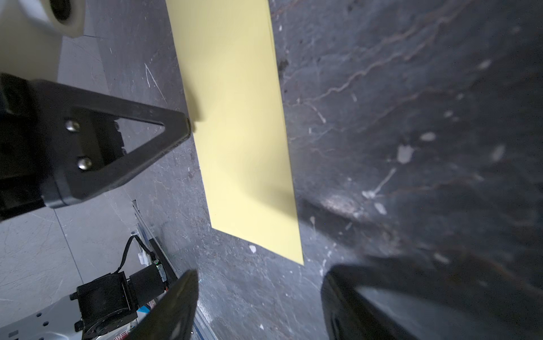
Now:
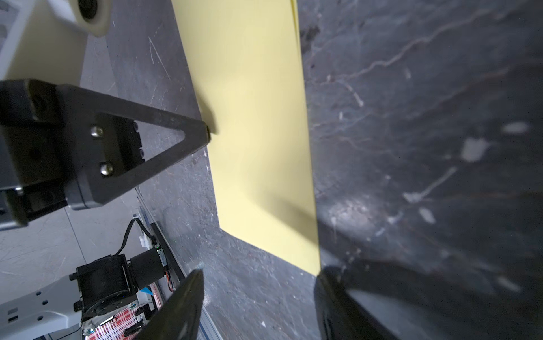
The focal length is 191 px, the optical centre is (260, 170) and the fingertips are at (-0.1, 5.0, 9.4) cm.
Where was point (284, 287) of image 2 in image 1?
[277, 287]
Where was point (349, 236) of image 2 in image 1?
[326, 232]
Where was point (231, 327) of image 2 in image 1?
[231, 335]
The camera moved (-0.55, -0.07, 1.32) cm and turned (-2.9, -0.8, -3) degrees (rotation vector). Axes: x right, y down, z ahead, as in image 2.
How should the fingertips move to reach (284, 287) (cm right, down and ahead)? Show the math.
Same point in image 1: (277, 287)
Lens distortion: small
Corrected for the turn = (277, 287) rotated by (2.9, 0.8, 3) degrees = (273, 275)
Shift in y = 275 - 287 = -12 px
Pixels from centre = 275 - 170 = 105 px
Depth = (focal length × move down - pixels from centre × move ahead) / shift = (191 × (-0.07) - 105 × 1.32) / (-12) = (-13.37 - 138.6) / (-12) = -151.97 / (-12) = 12.7 cm
Right of the camera ≈ 1.6 cm
Down from the camera ≈ 7.3 cm
From the fingertips = (right, down, depth) - fingertips = (1.6, 7.3, 12.7) - (-0.1, 5.0, 9.4) = (1.7, 2.3, 3.3) cm
Between the fingers? no
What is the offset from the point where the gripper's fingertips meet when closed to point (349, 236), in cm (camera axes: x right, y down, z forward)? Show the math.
Same point in image 1: (326, 232)
Lens distortion: small
Corrected for the turn = (326, 232) rotated by (2.9, 0.8, 3) degrees = (325, 225)
Shift in x = 325 - 349 = -24 px
Pixels from centre = 325 - 260 = 65 px
Depth = (focal length × move right - pixels from centre × move ahead) / shift = (191 × (-0.55) - 65 × 1.32) / (-24) = (-105.05 - 85.8) / (-24) = -190.85 / (-24) = 8.0 cm
Right of the camera ≈ 3.7 cm
Down from the camera ≈ 2.6 cm
From the fingertips = (right, down, depth) - fingertips = (3.7, 2.6, 8.0) - (-0.1, 5.0, 9.4) = (3.8, -2.4, -1.4) cm
Between the fingers? no
